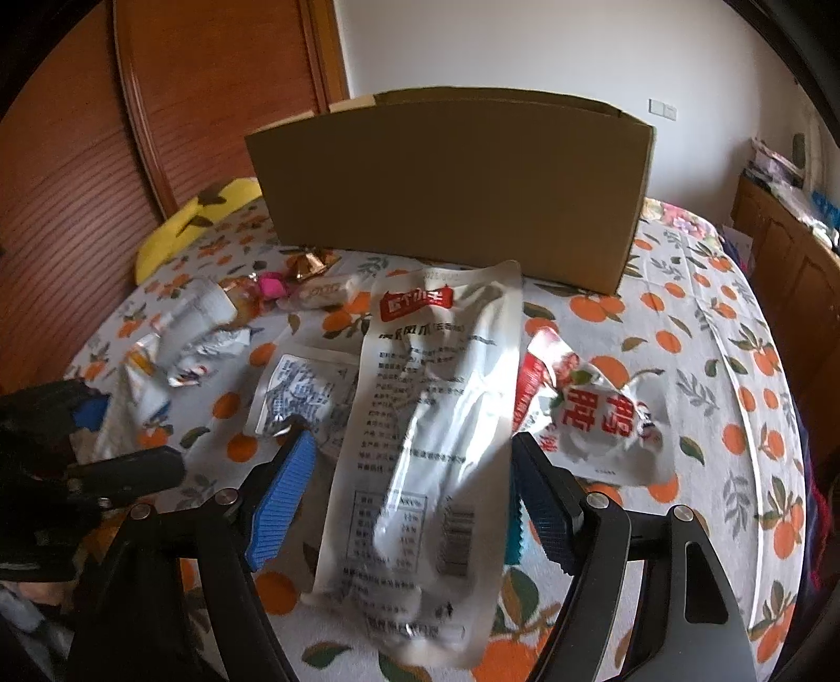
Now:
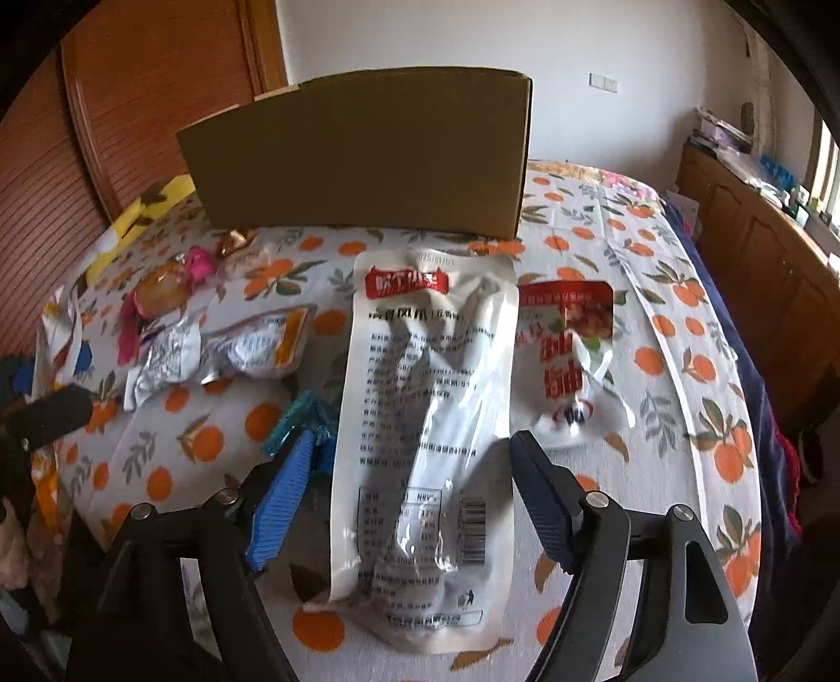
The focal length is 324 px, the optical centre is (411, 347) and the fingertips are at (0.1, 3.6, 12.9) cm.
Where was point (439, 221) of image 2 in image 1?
[534, 268]
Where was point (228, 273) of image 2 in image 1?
[302, 301]
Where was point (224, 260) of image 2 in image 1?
[300, 286]
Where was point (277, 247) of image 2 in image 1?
[360, 279]
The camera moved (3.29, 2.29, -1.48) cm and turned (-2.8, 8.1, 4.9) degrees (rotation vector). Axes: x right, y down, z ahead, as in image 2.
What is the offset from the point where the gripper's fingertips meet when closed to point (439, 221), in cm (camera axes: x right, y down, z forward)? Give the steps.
Same point in image 1: (534, 268)
Lens distortion: too large to triangulate
Depth by eye: about 22.7 cm
Right of the camera: about 2.0 cm
Down from the camera: about -9.4 cm
From the fingertips = (right, down, depth) - fingertips = (2.0, -9.4, 22.7) - (0.1, 3.6, 12.9) = (1.9, -13.0, 9.8) cm
Is that point where the fingertips would close? no
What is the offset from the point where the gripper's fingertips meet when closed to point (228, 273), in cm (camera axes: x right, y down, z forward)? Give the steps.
Same point in image 1: (302, 301)
Lens distortion: too large to triangulate
Depth by eye: about 21.2 cm
Right of the camera: about -13.9 cm
Down from the camera: about -5.6 cm
From the fingertips = (right, down, depth) - fingertips = (-13.9, -5.6, 21.2) - (0.1, 3.6, 12.9) = (-14.0, -9.2, 8.3) cm
Is that point where the fingertips would close? no
